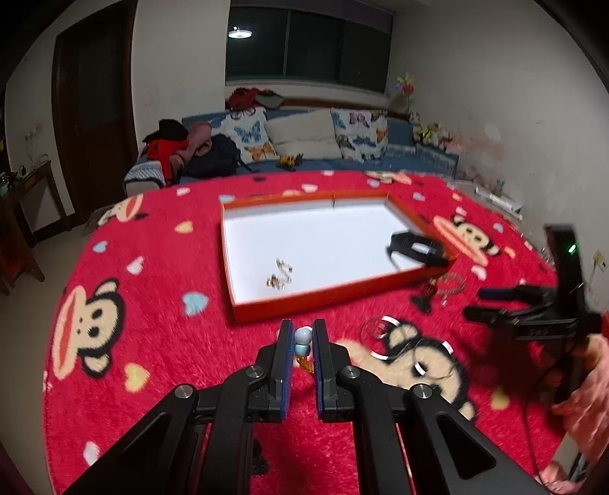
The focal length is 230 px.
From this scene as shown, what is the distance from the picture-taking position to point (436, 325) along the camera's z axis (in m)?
0.228

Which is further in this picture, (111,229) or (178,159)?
(178,159)

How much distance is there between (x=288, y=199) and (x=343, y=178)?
0.222 metres

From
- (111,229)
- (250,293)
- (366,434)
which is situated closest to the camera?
(366,434)

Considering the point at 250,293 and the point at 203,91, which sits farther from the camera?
the point at 203,91

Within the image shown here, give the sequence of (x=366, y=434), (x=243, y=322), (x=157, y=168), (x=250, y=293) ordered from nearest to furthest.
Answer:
(x=366, y=434)
(x=243, y=322)
(x=250, y=293)
(x=157, y=168)

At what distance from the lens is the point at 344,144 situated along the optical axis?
173.5 centimetres

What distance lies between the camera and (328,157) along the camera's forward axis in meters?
1.694

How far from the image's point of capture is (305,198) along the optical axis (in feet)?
1.193

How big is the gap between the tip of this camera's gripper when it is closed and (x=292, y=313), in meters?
0.100

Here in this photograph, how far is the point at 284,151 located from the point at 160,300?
1.633m

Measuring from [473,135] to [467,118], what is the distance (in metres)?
0.192

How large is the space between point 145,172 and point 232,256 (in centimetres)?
110.3

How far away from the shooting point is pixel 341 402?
0.067 meters

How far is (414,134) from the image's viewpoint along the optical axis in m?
1.994

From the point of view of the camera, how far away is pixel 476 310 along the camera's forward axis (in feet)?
0.631

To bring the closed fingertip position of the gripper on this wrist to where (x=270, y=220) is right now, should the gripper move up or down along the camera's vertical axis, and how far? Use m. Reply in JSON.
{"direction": "up", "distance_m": 0.102}

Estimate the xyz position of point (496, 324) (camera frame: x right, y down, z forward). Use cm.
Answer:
(18.9, 6.0, 16.7)

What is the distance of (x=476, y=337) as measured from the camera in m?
0.213

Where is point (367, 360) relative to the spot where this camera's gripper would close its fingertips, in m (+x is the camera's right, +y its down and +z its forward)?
(0.058, 0.053, 0.066)

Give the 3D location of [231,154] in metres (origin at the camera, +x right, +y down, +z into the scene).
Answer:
(-0.451, -0.680, 1.281)

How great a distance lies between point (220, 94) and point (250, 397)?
208.6cm

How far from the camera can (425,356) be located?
19.9 cm

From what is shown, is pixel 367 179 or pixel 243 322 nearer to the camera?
pixel 243 322

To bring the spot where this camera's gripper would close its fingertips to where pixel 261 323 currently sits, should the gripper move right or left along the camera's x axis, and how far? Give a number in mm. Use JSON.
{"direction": "left", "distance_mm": 42}

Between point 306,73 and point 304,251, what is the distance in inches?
109.56

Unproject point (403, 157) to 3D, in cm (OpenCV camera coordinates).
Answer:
(97.1, -105.9, 198.5)
